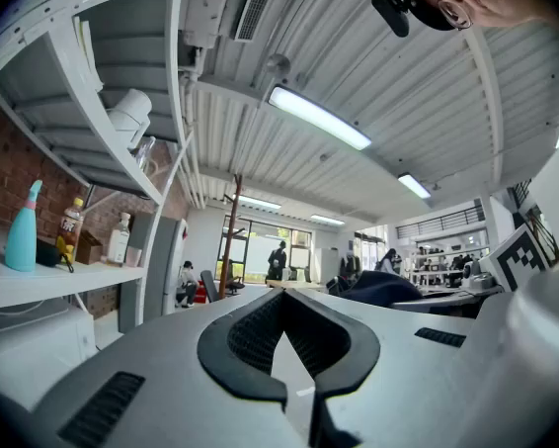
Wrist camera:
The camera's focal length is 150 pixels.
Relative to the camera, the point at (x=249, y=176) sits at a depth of 316 centimeters.
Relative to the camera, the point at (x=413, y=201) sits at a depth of 313 centimeters.
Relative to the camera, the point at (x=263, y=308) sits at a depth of 9 centimeters.
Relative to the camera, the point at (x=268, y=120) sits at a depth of 174 centimeters.
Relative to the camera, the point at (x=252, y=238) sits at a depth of 493 centimeters.
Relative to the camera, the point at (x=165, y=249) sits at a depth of 139 centimeters.
